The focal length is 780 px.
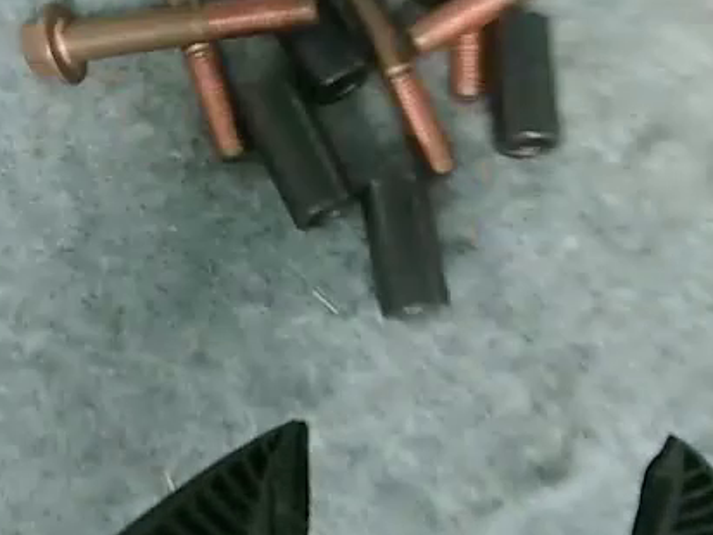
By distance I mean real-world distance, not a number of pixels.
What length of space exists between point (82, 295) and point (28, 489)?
4.8cm

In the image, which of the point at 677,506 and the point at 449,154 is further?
the point at 449,154

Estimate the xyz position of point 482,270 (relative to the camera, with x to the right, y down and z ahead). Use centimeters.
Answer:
(3.2, 0.1, 20.0)

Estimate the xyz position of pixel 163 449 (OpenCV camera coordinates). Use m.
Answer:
(-0.047, 0.044, 0.188)

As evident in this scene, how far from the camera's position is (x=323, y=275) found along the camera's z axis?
0.647ft

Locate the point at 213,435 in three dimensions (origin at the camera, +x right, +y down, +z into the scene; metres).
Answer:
(-0.035, 0.041, 0.189)

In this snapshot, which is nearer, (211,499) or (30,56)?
(211,499)

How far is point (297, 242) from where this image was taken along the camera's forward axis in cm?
19.8

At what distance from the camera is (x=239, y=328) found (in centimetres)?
19.4

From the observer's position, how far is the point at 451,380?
0.195 metres

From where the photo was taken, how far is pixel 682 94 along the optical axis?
0.211 metres

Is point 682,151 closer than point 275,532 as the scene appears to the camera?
No

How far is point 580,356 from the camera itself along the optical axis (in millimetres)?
198

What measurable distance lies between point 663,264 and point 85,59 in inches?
6.15

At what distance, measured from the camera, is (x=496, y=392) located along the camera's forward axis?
7.67 inches

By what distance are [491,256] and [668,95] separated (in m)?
0.066

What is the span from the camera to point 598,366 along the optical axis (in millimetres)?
197

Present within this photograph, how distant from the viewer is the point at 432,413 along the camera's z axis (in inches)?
7.61

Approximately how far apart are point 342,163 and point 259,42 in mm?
39
